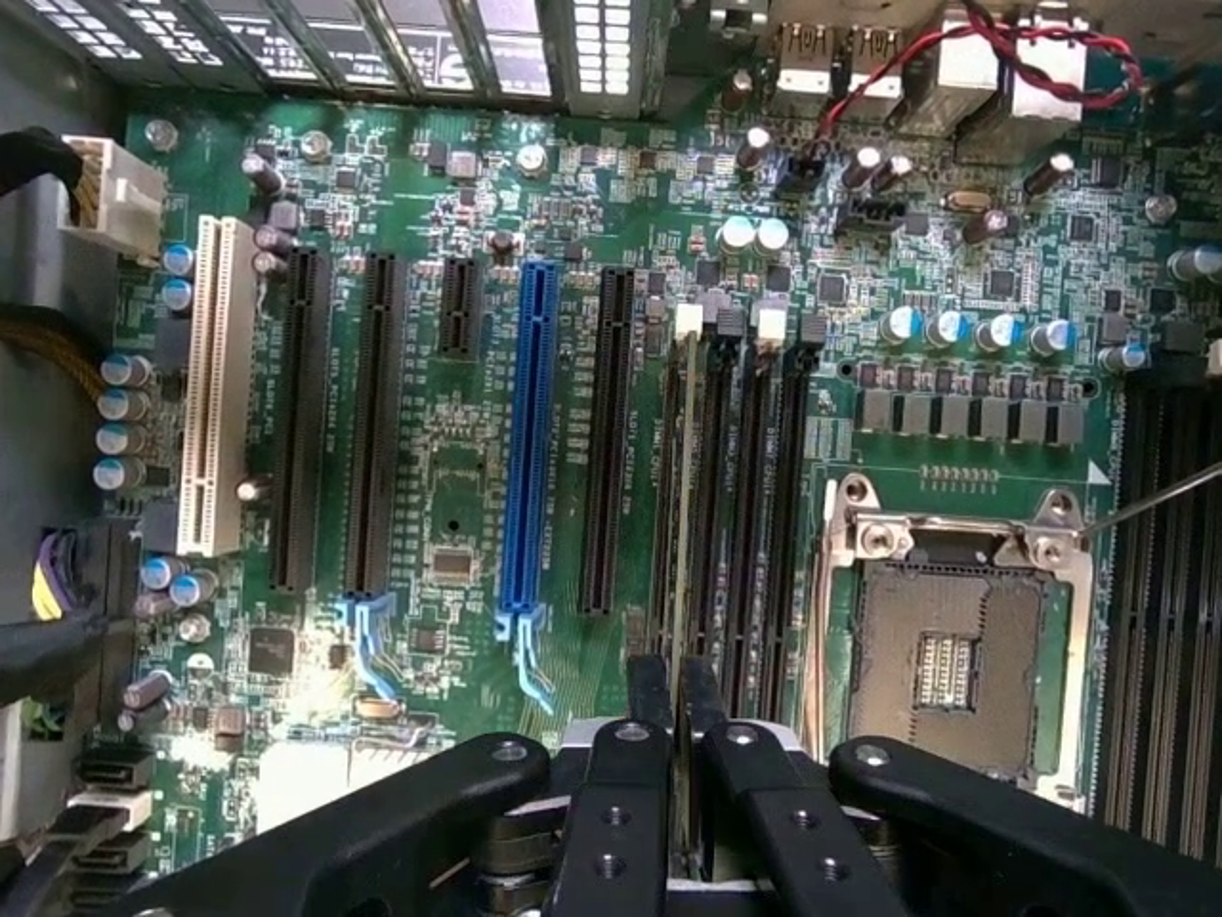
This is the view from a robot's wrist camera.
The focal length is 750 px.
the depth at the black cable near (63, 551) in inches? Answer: 6.7 inches.
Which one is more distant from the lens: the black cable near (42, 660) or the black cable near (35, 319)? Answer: The black cable near (35, 319).
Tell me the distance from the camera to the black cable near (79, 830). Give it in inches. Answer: 7.2 inches.
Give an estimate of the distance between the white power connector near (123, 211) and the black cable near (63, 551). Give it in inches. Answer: 3.3 inches.
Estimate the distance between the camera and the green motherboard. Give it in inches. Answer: 7.9 inches.
